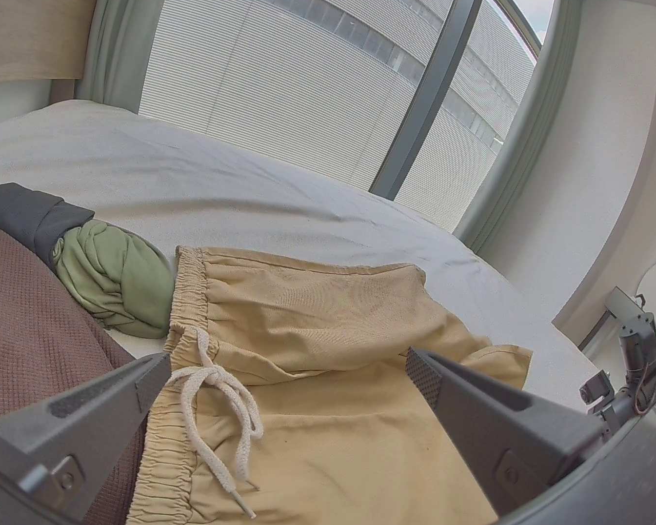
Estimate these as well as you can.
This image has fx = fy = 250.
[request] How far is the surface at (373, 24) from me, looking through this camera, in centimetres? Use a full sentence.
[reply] The surface at (373, 24) is at a depth of 94 cm.
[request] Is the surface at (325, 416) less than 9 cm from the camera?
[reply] no
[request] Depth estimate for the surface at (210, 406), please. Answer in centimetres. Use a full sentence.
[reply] The surface at (210, 406) appears at a camera distance of 14 cm.
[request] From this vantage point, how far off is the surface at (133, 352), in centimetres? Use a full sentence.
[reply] Relative to the camera, the surface at (133, 352) sits at a depth of 16 cm.
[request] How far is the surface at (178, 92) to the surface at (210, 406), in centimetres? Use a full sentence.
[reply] The surface at (178, 92) and the surface at (210, 406) are 118 cm apart.
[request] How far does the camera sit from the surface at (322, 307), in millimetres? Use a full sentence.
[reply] In camera coordinates, the surface at (322, 307) has a depth of 252 mm.
